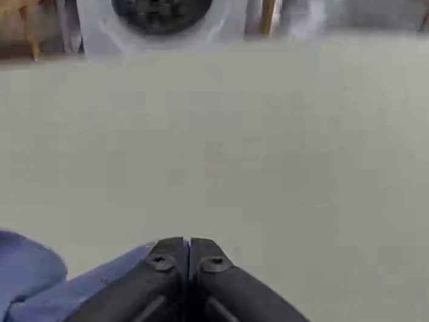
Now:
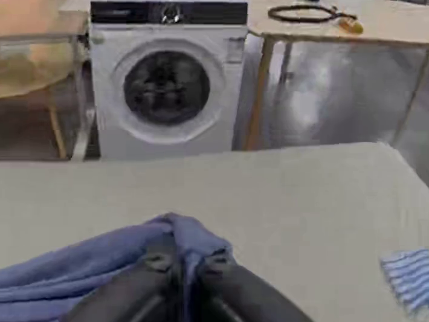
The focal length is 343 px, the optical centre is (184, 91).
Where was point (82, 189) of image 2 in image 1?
[64, 88]
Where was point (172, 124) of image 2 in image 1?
[169, 35]
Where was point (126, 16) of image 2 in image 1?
out of view
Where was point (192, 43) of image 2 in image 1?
out of view
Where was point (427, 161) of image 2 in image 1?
out of view
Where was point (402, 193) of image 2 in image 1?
out of view
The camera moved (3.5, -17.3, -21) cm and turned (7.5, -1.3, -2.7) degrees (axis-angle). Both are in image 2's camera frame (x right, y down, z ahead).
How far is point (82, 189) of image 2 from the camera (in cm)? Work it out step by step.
Match in image 1: (64, 88)
Lens distortion: too large to triangulate
Depth by eye ~ 78.2 cm
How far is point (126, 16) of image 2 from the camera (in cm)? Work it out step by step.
Match in image 1: out of view, so can't triangulate
Depth by eye ~ 120.0 cm
